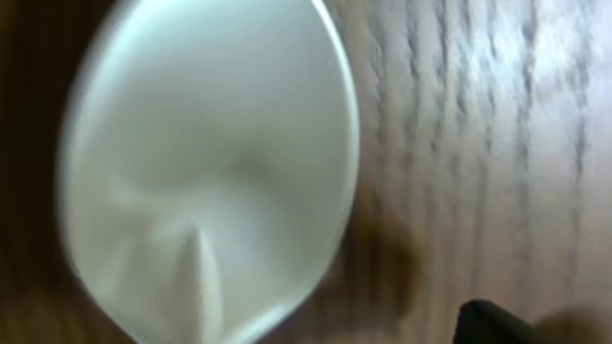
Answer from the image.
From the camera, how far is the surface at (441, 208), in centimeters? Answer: 9.9 centimeters
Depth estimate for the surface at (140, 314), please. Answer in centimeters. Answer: 8.5 centimeters
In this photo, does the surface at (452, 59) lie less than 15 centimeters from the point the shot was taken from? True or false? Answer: true
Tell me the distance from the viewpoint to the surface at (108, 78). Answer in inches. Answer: 2.8 inches
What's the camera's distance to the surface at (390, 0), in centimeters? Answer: 8.1 centimeters
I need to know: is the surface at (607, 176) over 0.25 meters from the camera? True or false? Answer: false
